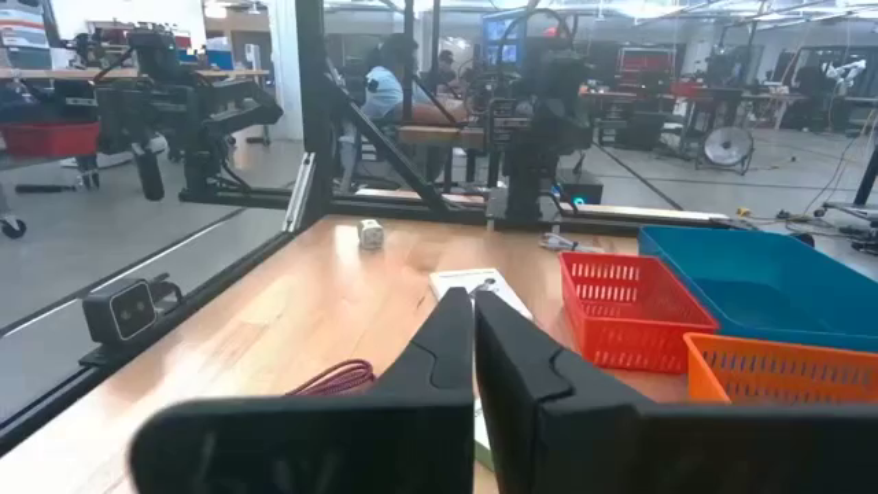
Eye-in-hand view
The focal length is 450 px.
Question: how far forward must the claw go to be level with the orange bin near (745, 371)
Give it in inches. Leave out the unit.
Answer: 7.7

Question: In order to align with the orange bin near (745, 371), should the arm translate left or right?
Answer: right

